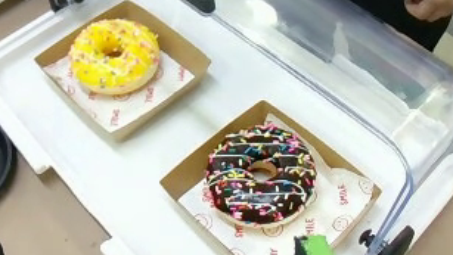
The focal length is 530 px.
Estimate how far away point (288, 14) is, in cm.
36.4
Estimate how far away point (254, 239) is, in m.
0.428
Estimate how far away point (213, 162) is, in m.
0.447
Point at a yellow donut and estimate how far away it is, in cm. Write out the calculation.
Location: (115, 52)
Endpoints: (70, 56), (158, 56)
Span in pixels = 158 - 70 = 88 px
Actual span ≈ 9.2 cm
Distance = focal length × actual span / span in pixels = 530 × 9.2 / 88 = 55.4 cm
